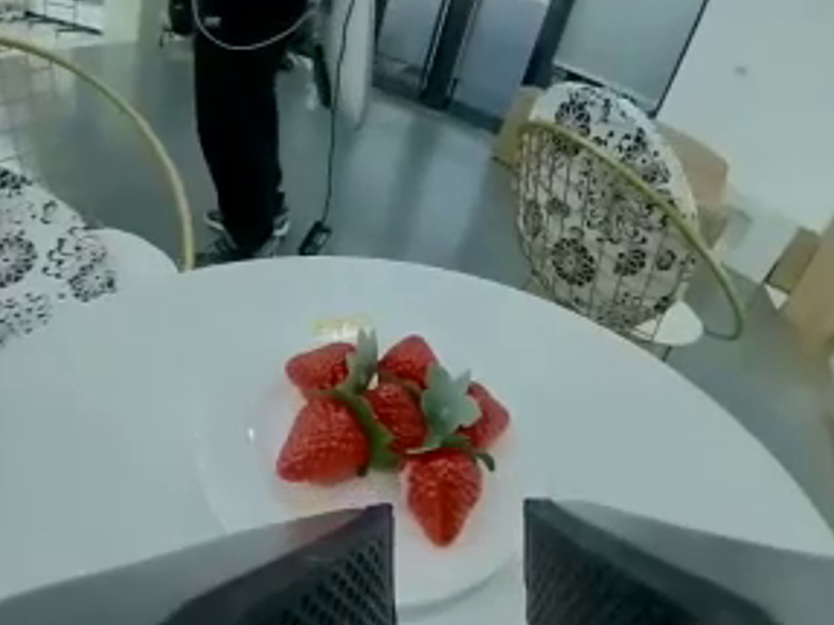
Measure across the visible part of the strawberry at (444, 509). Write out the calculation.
Actual size ≈ 3.4 cm
Edge pixels: (444, 452), (444, 545)
Size in the image = 545 − 452 = 93 px
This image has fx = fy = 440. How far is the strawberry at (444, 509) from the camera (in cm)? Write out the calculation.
Distance = focal length × actual size ÷ size in the image = 440 × 3.4 ÷ 93 = 16.1 cm
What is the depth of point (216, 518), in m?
0.140
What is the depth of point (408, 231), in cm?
197.2
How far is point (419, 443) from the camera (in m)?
0.172
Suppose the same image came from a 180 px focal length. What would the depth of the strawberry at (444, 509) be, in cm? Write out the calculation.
Distance = focal length × actual size ÷ size in the image = 180 × 3.4 ÷ 93 = 6.6 cm
